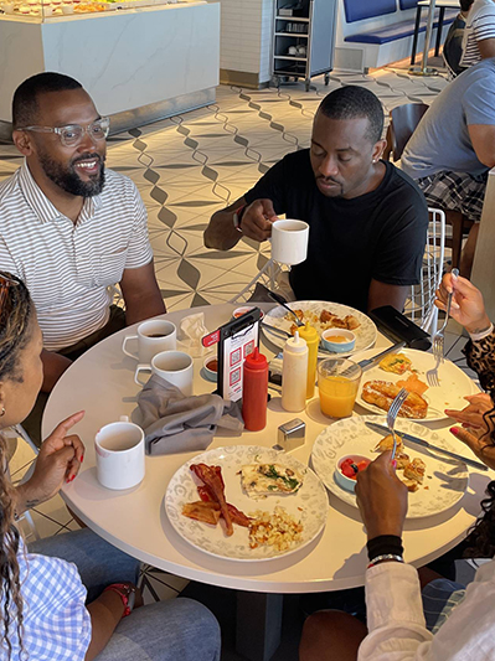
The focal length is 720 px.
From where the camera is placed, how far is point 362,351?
1.90 meters

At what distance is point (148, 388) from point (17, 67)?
498cm

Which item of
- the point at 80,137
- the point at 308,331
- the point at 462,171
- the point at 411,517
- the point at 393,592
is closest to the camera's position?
the point at 393,592

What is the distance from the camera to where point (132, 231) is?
232 centimetres

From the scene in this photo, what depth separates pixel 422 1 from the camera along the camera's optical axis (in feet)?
36.7

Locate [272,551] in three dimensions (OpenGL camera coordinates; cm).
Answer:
(4, -39, -132)

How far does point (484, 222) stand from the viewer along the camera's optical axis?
3.48 meters

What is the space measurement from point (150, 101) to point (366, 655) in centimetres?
633

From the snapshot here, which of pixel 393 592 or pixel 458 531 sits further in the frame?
pixel 458 531

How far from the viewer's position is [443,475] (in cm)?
152

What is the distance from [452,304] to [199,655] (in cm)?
110

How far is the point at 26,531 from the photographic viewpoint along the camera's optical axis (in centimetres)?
182

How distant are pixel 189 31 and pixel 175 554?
6.50 metres

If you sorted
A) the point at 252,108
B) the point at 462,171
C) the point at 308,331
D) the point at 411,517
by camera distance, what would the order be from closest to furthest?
the point at 411,517 → the point at 308,331 → the point at 462,171 → the point at 252,108

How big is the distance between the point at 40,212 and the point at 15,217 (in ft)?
0.24

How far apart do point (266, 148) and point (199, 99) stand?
1.80 m

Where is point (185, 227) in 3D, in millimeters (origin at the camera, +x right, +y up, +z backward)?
(-406, 674, -4667)

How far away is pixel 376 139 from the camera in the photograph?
219 cm

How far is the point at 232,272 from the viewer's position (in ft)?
13.5

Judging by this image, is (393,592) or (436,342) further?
(436,342)

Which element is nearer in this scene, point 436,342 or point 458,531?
point 458,531

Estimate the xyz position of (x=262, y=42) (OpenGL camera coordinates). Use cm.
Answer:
(18, 345, -844)

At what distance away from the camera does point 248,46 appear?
852cm
